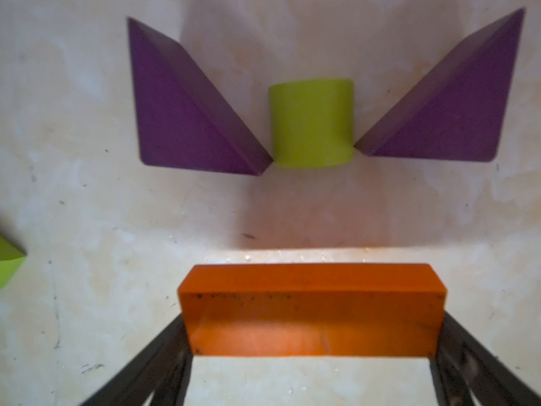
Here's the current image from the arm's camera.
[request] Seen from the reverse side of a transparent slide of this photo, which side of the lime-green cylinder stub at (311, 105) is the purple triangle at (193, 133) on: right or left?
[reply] right
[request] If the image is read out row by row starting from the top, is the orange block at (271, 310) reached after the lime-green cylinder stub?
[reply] yes
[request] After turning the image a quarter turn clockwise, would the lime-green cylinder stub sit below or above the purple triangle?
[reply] below
